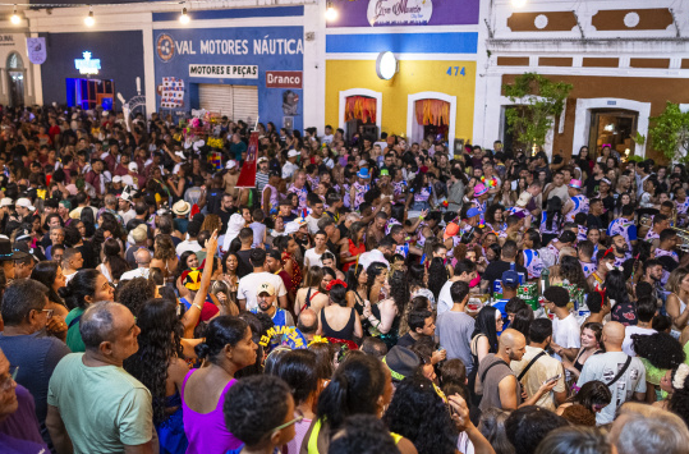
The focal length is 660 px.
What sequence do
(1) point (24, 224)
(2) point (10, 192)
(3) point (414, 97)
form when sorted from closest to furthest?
1. (1) point (24, 224)
2. (2) point (10, 192)
3. (3) point (414, 97)

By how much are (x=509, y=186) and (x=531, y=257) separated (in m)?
3.85

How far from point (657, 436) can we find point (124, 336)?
7.34 ft

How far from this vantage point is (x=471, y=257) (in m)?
6.81

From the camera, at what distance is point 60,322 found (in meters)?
4.26

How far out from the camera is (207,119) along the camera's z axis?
66.6 feet

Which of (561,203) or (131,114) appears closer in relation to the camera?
(561,203)

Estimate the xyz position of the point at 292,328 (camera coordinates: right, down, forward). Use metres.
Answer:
(-0.40, 0.77, 5.02)

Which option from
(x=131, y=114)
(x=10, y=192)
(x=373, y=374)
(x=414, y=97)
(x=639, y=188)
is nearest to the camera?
(x=373, y=374)

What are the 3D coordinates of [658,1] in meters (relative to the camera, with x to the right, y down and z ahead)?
(5.94, -4.28, 13.37)

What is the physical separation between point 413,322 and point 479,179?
7173 mm

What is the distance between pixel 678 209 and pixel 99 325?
9187 millimetres

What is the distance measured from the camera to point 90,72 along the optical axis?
2339cm

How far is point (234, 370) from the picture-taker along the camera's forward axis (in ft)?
10.7

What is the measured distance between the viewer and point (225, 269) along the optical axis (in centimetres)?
664

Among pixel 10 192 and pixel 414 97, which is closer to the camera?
pixel 10 192

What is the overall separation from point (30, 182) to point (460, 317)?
9.10 metres

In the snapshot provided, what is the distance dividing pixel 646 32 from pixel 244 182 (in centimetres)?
885

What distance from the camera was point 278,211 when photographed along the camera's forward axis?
898 cm

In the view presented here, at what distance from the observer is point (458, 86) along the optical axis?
16099 millimetres

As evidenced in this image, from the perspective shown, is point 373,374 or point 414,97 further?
point 414,97

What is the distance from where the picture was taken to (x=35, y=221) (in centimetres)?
794

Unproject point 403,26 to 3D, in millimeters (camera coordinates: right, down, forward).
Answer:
(1411, -4931, 16585)
